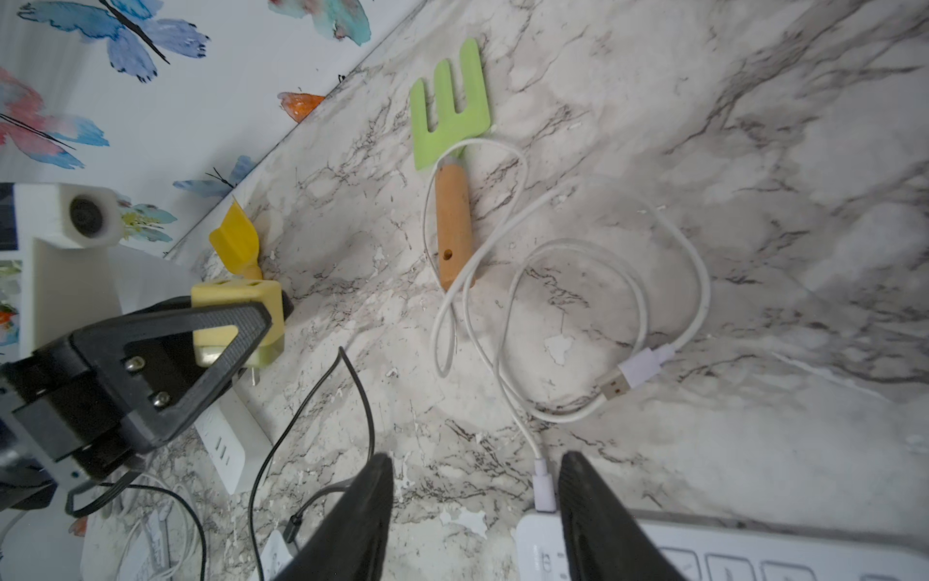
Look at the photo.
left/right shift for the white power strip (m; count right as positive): -0.230
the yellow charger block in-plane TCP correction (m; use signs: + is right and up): -0.118, 0.012
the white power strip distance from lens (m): 0.307
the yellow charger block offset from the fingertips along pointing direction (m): 0.084
